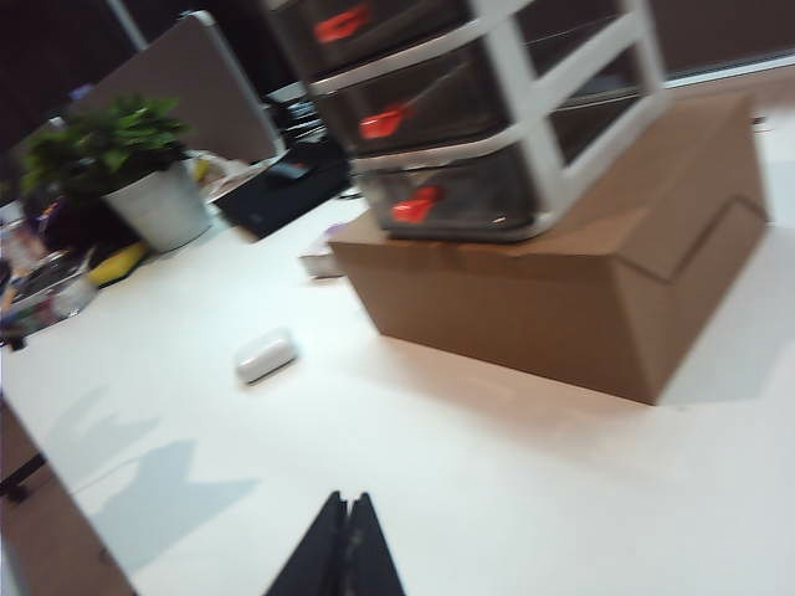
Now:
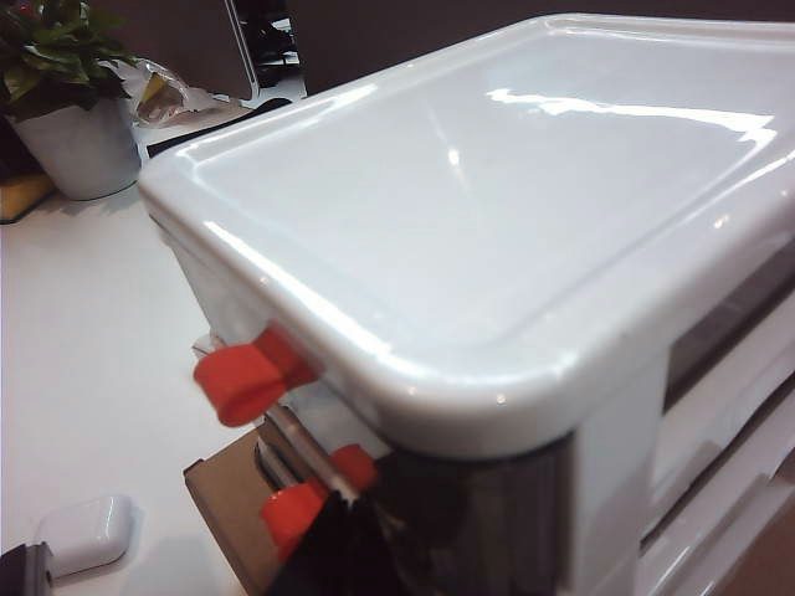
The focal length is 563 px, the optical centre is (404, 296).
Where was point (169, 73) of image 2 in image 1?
[211, 154]
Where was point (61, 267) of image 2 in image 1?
[177, 281]
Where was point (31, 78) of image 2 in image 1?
[124, 152]
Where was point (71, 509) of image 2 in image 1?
[252, 342]
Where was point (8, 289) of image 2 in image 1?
[142, 304]
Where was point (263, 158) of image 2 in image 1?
out of view
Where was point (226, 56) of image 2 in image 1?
[251, 126]
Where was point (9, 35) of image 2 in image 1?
[99, 127]
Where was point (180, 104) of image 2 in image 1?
[224, 176]
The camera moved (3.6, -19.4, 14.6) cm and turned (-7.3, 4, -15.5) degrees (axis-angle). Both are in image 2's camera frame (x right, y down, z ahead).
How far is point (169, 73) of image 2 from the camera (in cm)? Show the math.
In image 1: (211, 154)
Lens distortion: small
With the camera's turn undone = (211, 154) rotated by (7.3, -4, 15.5) degrees = (215, 14)
Disparity in y = 14 − 73 = -59 px
Pixels from centre = 14 − 296 = -282 px
Depth = (focal length × move down − pixels from centre × move ahead) ÷ disparity = (563 × (-19.4) − (-282) × 14.6) ÷ (-59) = (-10922.2 − (-4117.2)) ÷ (-59) = -6805 ÷ (-59) = 115.3 cm
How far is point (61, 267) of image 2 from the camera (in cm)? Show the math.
In image 1: (177, 281)
Lens distortion: small
With the camera's turn undone = (177, 281) rotated by (7.3, -4, 15.5) degrees = (148, 139)
Disparity in y = 139 − 267 = -128 px
Pixels from centre = 139 − 296 = -157 px
Depth = (focal length × move down − pixels from centre × move ahead) ÷ disparity = (563 × (-19.4) − (-157) × 14.6) ÷ (-128) = (-10922.2 − (-2292.2)) ÷ (-128) = -8630 ÷ (-128) = 67.4 cm
